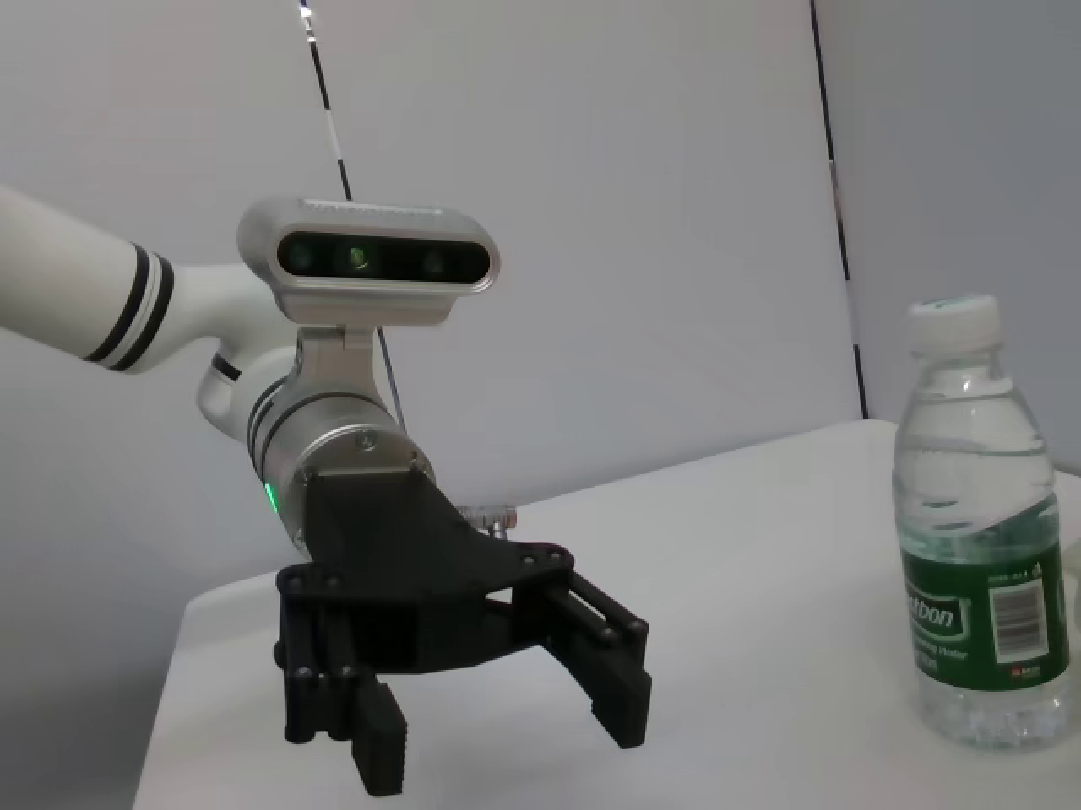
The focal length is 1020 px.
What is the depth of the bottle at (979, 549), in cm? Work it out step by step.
True size ≈ 18.0 cm
Edges: (953, 299), (1001, 748)
Size in the image = √((1001 - 953)² + (748 - 299)²) = 452 px
Depth = focal length · true size / size in the image = 1020 · 18.0 / 452 = 40.6 cm
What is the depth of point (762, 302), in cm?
89.5
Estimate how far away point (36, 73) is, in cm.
75.4
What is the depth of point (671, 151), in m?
0.853
